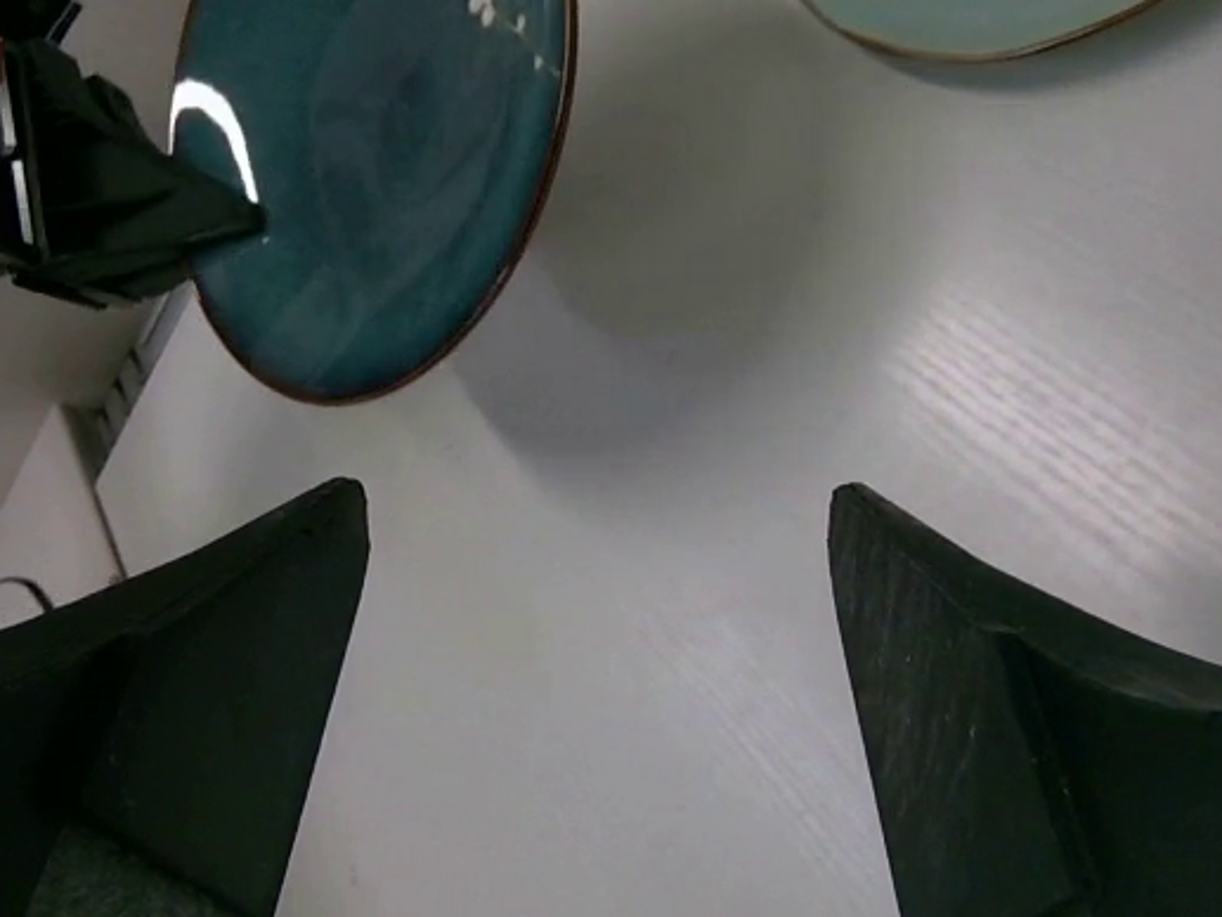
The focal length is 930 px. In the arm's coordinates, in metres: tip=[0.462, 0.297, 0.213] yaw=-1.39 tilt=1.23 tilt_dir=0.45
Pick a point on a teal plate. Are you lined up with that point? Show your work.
Teal plate: at (386, 102)
Spot straight below the gripper: (968, 567)
Offset right in the image ≈ -0.154 m
Offset up in the image ≈ 0.164 m
Image right, in the arm's axes = (cos(yaw), sin(yaw)) = (cos(-1.39), sin(-1.39)) = (0.180, -0.984)
Image up, in the arm's axes = (-sin(yaw), cos(yaw)) = (0.984, 0.180)
Move = offset right × image right + offset up × image up = -0.154 × (0.180, -0.984) + 0.164 × (0.984, 0.180) = (0.134, 0.181) m
Target = tip + move = (0.462, 0.297) + (0.134, 0.181) = (0.596, 0.478) m
Length of the move = √(0.134² + 0.181²) = 0.225 m
Lined up (within 0.02 m)? 0.225 ≥ 0.02, so no
